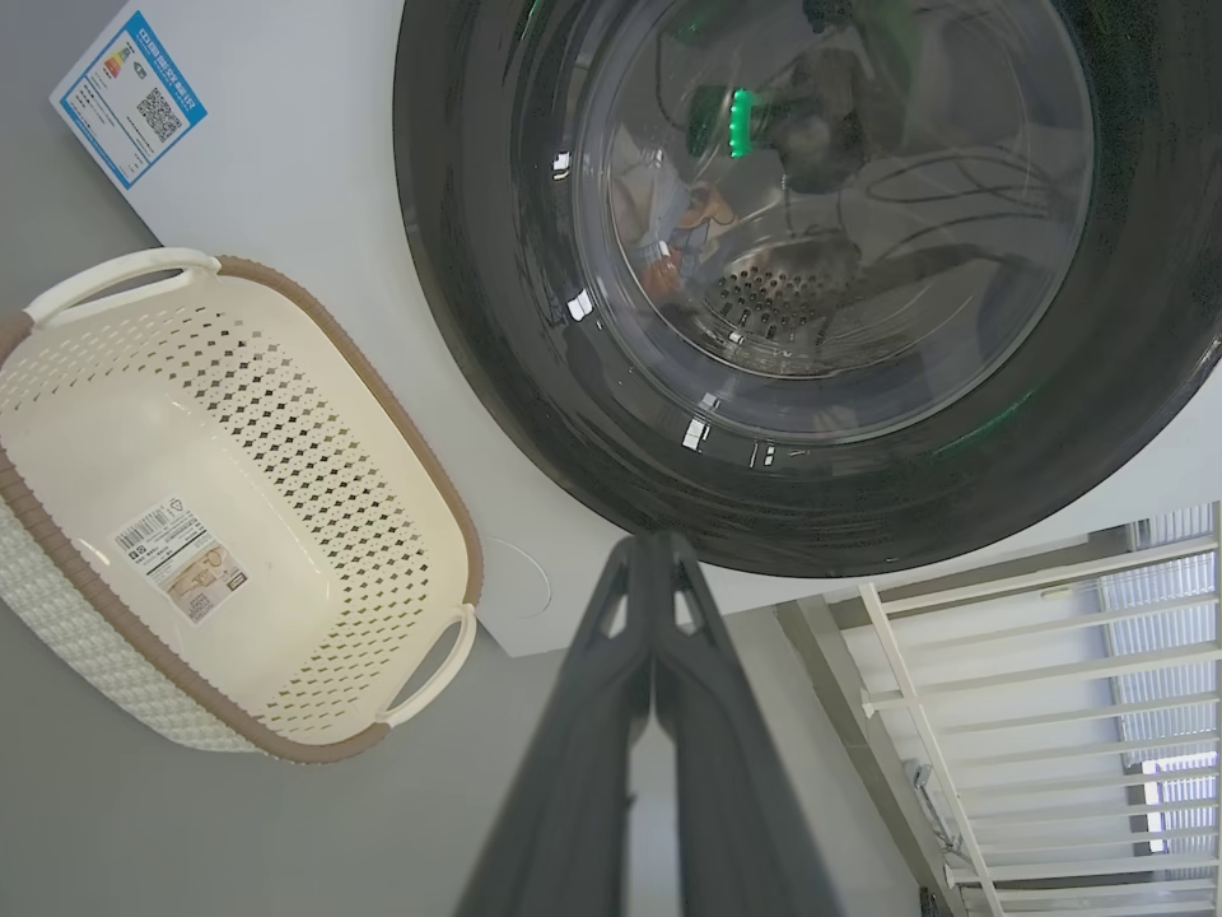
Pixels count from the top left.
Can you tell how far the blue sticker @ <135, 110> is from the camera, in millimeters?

about 384 mm

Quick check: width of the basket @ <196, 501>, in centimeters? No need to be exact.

about 28 cm

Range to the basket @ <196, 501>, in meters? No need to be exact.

about 0.43 m

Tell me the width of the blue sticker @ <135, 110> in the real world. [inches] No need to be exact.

about 3 in

